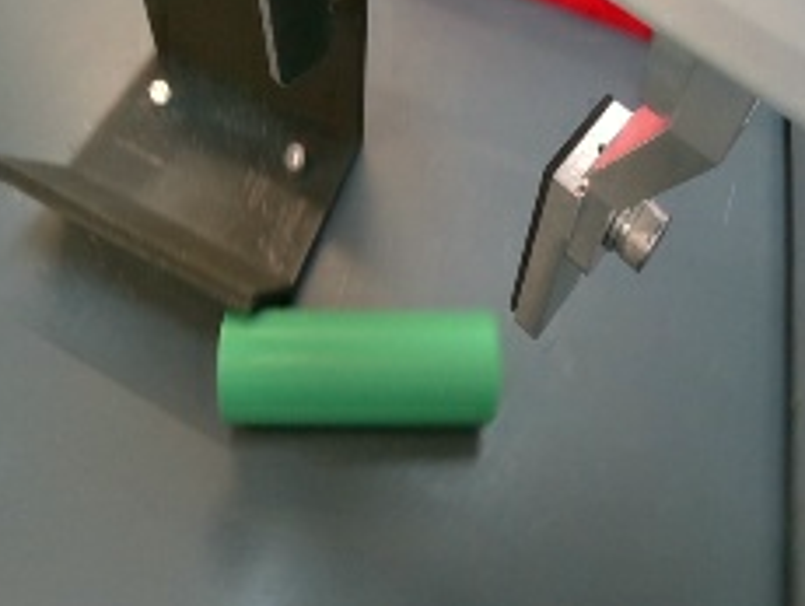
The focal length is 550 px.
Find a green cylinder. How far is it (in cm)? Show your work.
Location: (274, 366)
Edge pixels: (218, 367), (498, 367)
Apparent span = 498 - 218 = 280 px
True span ~ 9.8 cm
Depth = focal length * true span / apparent span = 550 * 9.8 / 280 = 19.2 cm
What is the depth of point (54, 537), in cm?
19.0
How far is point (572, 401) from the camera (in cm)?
22.4
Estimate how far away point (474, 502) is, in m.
0.204
